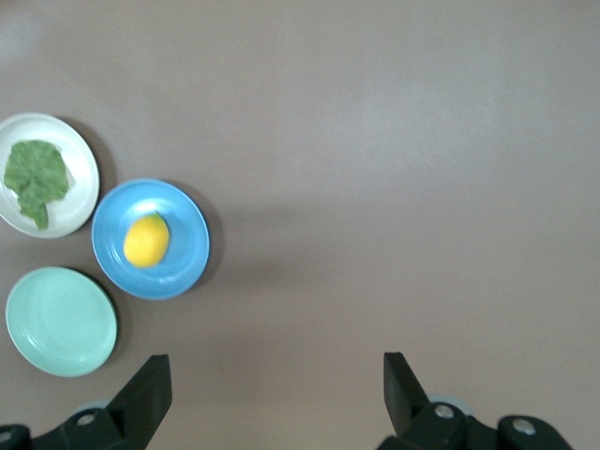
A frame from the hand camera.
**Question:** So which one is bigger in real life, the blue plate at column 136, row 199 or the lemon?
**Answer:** blue plate

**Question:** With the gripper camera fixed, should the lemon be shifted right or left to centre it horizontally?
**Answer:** right

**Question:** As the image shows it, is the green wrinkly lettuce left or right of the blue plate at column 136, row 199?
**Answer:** left

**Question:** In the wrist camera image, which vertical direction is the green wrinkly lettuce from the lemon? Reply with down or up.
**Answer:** up

